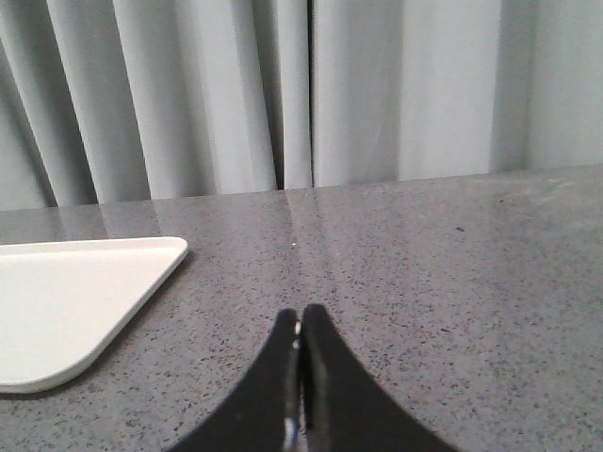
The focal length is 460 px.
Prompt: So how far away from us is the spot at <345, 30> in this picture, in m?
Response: Looks like 0.583m.

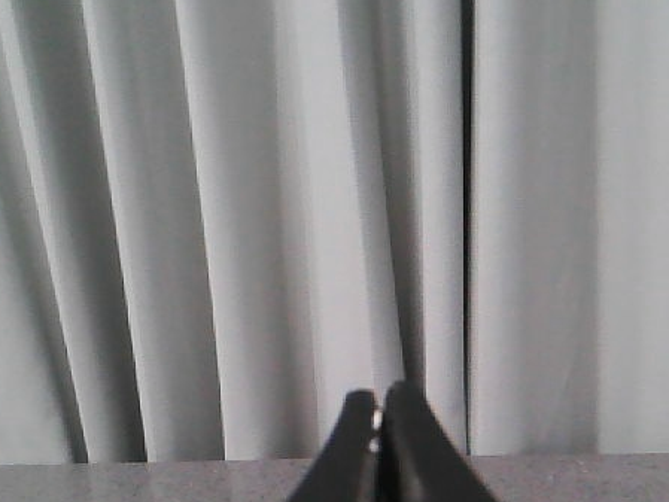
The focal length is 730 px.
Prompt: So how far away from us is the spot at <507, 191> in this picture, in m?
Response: Looks like 0.629m.

